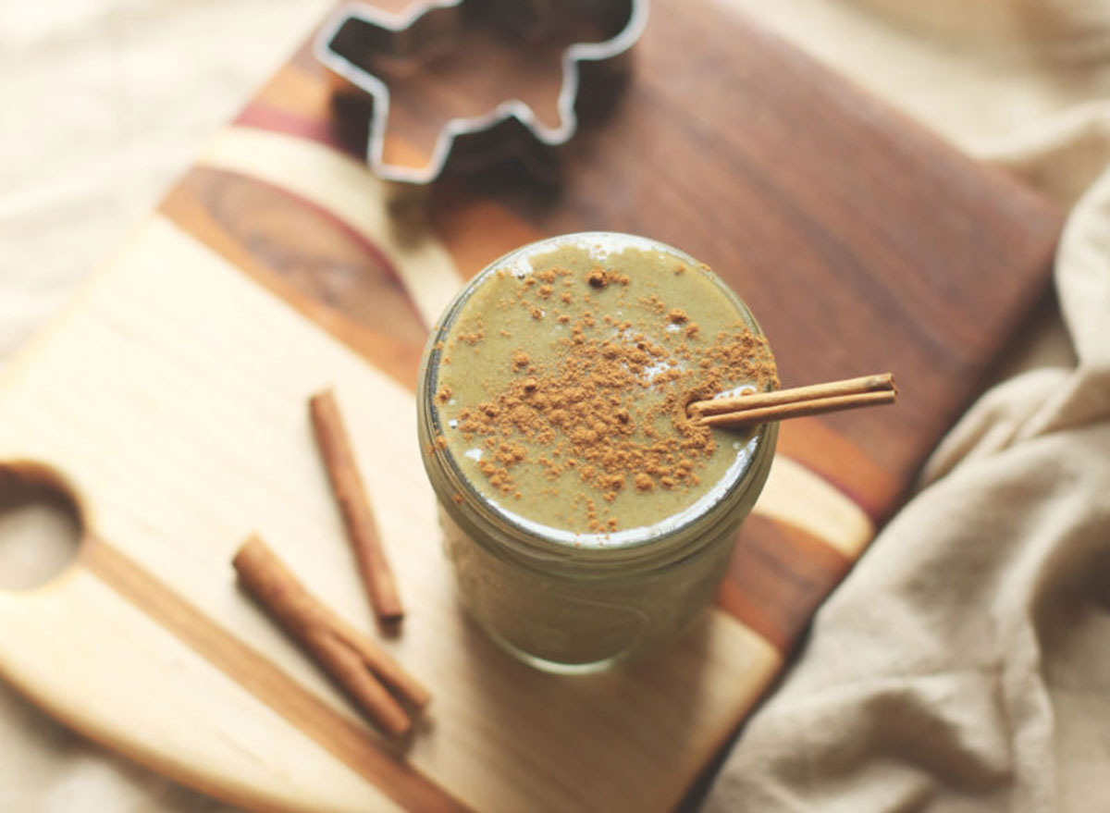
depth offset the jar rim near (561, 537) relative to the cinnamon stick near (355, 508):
-3.1 inches.
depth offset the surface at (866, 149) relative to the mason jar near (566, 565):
5.2 inches.
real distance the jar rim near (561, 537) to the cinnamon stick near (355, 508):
3.9 inches.
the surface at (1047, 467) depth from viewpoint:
19.4 inches.
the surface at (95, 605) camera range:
18.7 inches.
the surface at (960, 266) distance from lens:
20.6 inches.
